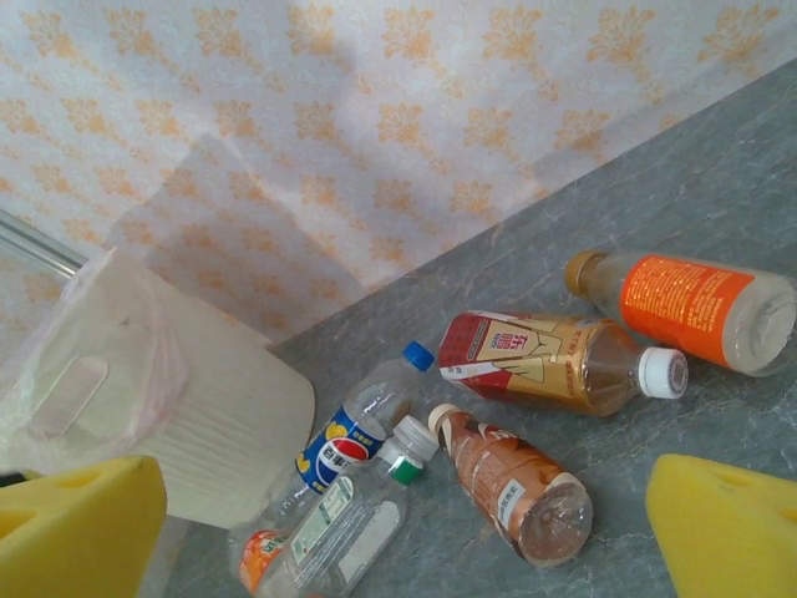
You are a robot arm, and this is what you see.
Straight-line check: does the orange bottle @ column 536, row 503 lie within 400 millimeters of the fingertips? (yes/no)
Yes.

For moving the orange bottle @ column 536, row 503 to the blue cap @ column 416, row 354, state the direction in the image: up or down.
Up.

Suppose the gripper extends 700 millimeters forward. Do the fingertips end up short of the point level with the blue-labelled bottle @ column 377, row 404? (yes/no)
No.

If the robot picked up the blue-labelled bottle @ column 377, row 404, which horizontal direction would it need to carry it to reach the orange bottle @ column 536, row 503?
Right.

Relative to the blue-labelled bottle @ column 377, row 404, where is the blue cap @ column 416, row 354 along the camera's left/right, up/down and forward/back axes?
Right: 38 millimeters, up: 48 millimeters, forward: 4 millimeters.

